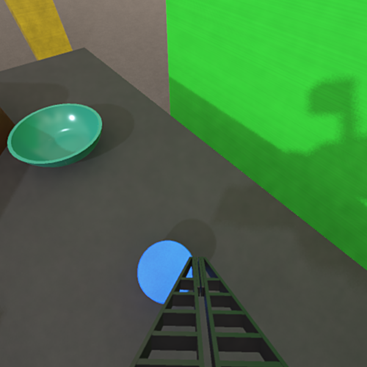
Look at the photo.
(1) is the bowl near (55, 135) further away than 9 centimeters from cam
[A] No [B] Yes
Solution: [B] Yes
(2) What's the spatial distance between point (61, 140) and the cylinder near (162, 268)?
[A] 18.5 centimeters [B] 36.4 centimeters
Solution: [A] 18.5 centimeters
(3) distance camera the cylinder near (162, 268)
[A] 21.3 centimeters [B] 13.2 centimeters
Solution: [B] 13.2 centimeters
